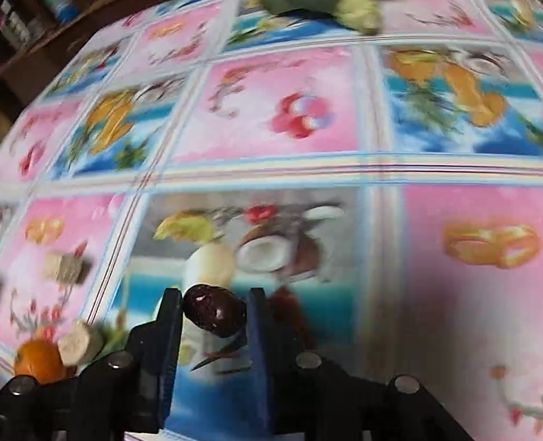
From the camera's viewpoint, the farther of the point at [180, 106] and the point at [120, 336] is the point at [180, 106].
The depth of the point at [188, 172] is twenty centimetres.
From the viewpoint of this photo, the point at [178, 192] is nineteen centimetres away.
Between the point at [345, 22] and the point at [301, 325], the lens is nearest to the point at [301, 325].
